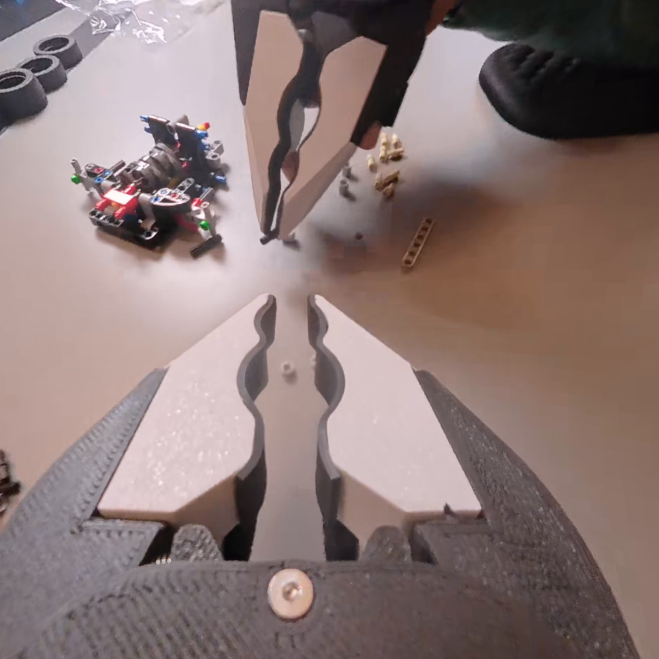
Am I right that the spot at (502, 478) is closer to the camera than the spot at (44, 324), or not?
Answer:
Yes
In this picture, how far from the camera is the spot at (583, 119)? Use millimetres. Leave out the unit.
Answer:
311
How far does the spot at (261, 424) lie from the point of view of this shot? Use millimetres. Leave out the unit.
Answer:
79
So how far is the spot at (583, 119) from the spot at (342, 347)? Use millimetres. Leave out the unit.
Answer:
323
What distance is the spot at (342, 347) from the camera at? Use millimetres. Leave out the unit.
Answer:
104
